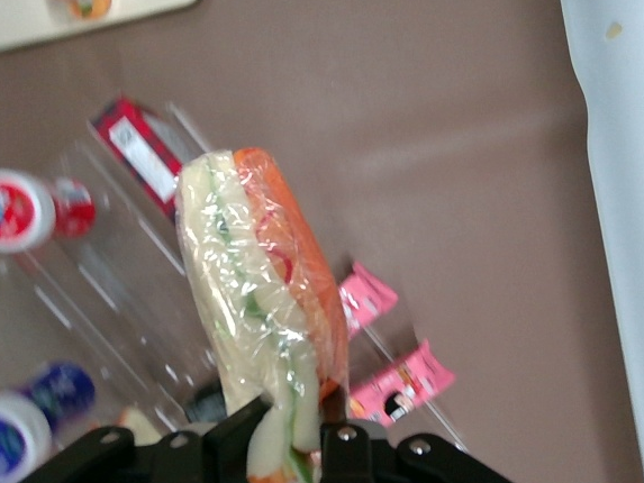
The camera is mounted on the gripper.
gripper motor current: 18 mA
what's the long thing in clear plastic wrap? a wrapped sandwich
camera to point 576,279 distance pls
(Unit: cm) Roughly 51.4 cm from the viewpoint.
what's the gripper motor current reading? The gripper motor current is 18 mA.
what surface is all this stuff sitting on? a plain brown-grey tabletop
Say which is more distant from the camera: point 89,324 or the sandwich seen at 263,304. Point 89,324 sits farther back.
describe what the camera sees A black gripper is at a plastic-wrapped sandwich above a clear tray, with pink packets, a red box and white-capped red and blue containers around it.
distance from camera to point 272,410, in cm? Close to 12.8 cm.
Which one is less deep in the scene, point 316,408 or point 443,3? Should be point 316,408.
